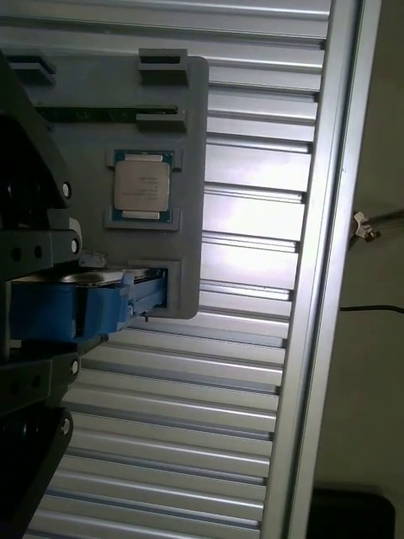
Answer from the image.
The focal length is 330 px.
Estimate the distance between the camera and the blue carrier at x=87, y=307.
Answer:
4.7 in from the camera.
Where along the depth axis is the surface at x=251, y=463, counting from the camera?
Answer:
The surface at x=251, y=463 sits about 11.0 in away.
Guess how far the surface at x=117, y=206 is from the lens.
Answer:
That's 10.0 in.
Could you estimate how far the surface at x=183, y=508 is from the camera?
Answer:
It's about 11.3 in away.
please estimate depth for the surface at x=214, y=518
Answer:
Approximately 11.3 in.
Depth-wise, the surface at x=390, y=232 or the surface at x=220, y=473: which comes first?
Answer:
It's the surface at x=220, y=473.
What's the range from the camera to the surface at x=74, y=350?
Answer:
The camera is 4.5 in from the surface at x=74, y=350.
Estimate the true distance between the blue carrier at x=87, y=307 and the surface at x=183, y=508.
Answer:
It's about 10.2 in.
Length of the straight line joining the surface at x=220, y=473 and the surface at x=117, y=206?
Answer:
Just about 9.5 in.
